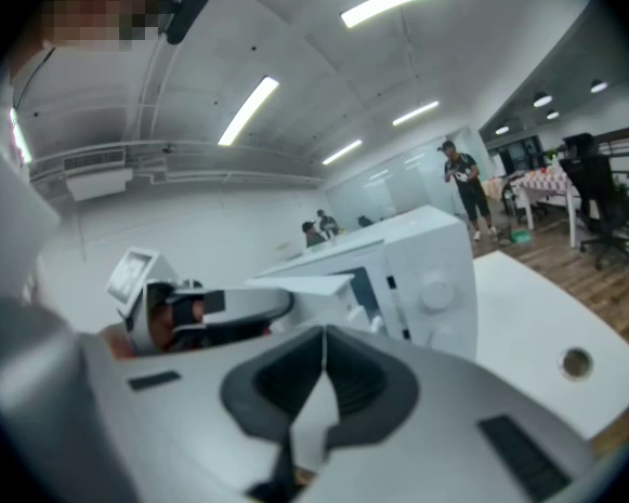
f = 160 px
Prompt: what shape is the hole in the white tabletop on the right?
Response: round

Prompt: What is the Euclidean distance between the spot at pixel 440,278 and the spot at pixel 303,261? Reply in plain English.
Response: Estimated: 0.8 feet.

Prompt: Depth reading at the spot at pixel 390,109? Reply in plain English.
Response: It's 11.3 feet away.

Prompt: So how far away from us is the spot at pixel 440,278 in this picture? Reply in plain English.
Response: Depth: 0.5 feet.

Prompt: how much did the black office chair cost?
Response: i can't tell what the chair cost from a photo.

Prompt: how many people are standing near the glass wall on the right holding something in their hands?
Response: there's one person standing there.

